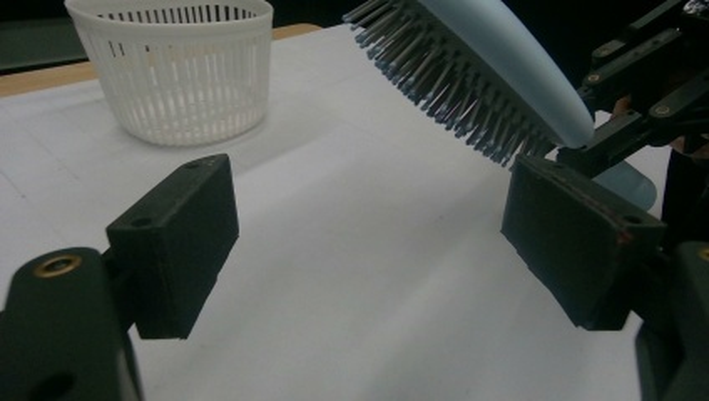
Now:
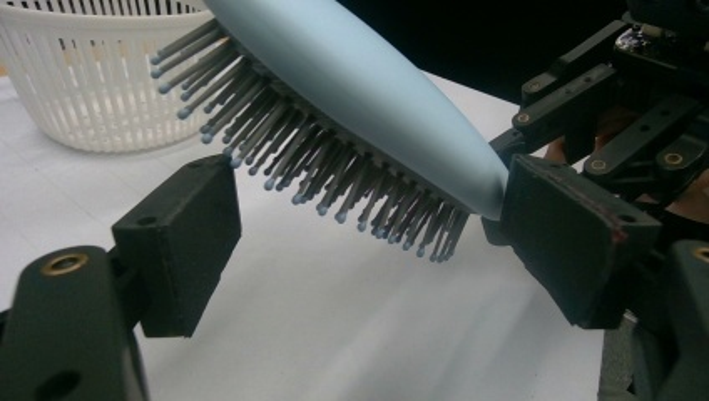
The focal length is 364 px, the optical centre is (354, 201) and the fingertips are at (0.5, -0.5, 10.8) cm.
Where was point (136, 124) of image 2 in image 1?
[203, 119]
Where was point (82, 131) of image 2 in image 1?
[159, 126]
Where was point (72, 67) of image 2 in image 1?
[153, 68]
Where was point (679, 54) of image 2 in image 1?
out of view
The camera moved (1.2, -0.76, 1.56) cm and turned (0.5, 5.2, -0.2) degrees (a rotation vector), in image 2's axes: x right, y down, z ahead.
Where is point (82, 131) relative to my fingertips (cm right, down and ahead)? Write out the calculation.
Same point in image 1: (159, 126)
Lens distortion: small
Corrected for the turn = (159, 126) rotated by (-0.5, -5.2, 0.2) degrees = (115, 124)
Shift in x = 115 - 82 = 33 px
Pixels from centre = 115 - 354 = -239 px
Depth = (focal length * move right - pixels from centre * move ahead) / shift = (364 * 1.2 - (-239) * 1.56) / 33 = (436.8 - (-372.84)) / 33 = 809.64 / 33 = 24.5 cm
Right of the camera ~ -18.5 cm
Down from the camera ~ -4.8 cm
Offset = (right, down, depth) - fingertips = (-18.5, -4.8, 24.5) - (0.5, -0.5, 10.8) = (-19.0, -4.3, 13.7) cm
If I closed now, would that point be between the fingertips? no
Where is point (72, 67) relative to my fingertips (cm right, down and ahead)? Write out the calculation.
Same point in image 1: (153, 68)
Lens distortion: small
Corrected for the turn = (153, 68) rotated by (-0.5, -5.2, 0.2) degrees = (109, 63)
Shift in x = 109 - 72 = 37 px
Pixels from centre = 109 - 354 = -245 px
Depth = (focal length * move right - pixels from centre * move ahead) / shift = (364 * 1.2 - (-245) * 1.56) / 37 = (436.8 - (-382.2)) / 37 = 819 / 37 = 22.1 cm
Right of the camera ~ -17.3 cm
Down from the camera ~ -8.2 cm
Offset = (right, down, depth) - fingertips = (-17.3, -8.2, 22.1) - (0.5, -0.5, 10.8) = (-17.8, -7.7, 11.3) cm
If I closed now, would that point be between the fingertips? no
